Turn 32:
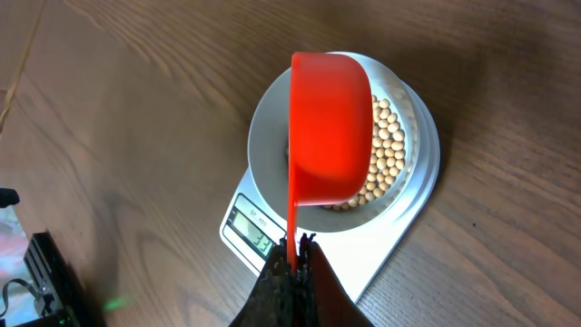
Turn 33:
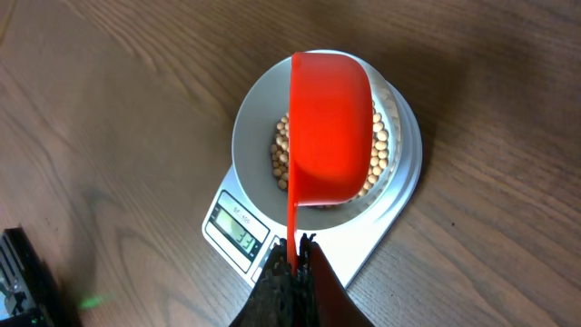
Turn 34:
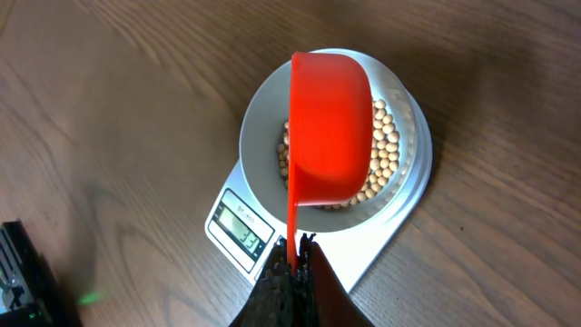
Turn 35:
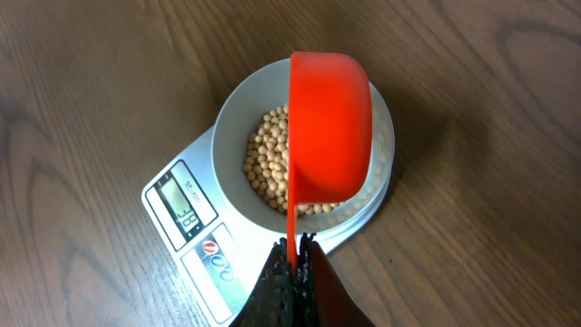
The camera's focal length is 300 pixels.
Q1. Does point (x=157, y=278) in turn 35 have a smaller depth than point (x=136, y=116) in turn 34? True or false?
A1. True.

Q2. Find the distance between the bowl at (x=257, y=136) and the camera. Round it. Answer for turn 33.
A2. ~9 in.

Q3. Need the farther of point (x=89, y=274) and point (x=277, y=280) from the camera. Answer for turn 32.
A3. Point (x=89, y=274).

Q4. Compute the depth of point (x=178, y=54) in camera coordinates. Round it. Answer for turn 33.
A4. ~15 in.

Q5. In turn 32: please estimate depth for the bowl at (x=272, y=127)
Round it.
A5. ~9 in.

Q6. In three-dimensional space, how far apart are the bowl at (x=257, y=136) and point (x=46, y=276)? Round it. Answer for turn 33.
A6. ~19 in.

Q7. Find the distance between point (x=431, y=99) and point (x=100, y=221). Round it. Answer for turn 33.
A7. ~18 in.

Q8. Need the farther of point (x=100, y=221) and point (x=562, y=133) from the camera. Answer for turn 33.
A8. Point (x=100, y=221).

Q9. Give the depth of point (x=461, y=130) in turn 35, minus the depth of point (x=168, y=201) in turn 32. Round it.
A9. -5 in.

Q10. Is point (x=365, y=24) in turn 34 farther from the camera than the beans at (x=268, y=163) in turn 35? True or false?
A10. True.

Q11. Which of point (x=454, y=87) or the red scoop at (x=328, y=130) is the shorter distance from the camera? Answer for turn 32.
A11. The red scoop at (x=328, y=130).

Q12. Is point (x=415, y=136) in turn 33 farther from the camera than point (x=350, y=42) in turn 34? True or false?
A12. False.

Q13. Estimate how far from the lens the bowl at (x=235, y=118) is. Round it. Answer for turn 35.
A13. ~9 in.

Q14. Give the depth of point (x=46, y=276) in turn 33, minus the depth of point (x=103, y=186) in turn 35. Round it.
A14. 6 in.

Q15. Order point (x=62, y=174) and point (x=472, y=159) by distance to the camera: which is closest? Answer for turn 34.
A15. Point (x=472, y=159).

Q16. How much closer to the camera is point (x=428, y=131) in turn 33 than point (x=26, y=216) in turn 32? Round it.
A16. 14 in.

